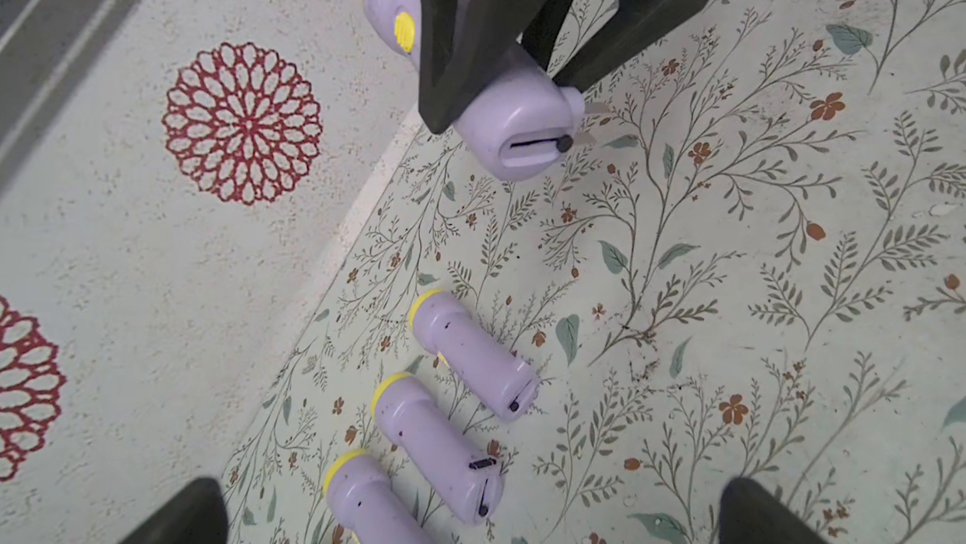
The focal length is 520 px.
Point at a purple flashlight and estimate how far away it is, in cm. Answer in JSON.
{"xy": [462, 473], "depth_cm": 32.5}
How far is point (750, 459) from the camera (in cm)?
25.4
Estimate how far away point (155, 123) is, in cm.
52.2
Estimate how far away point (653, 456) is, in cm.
28.5
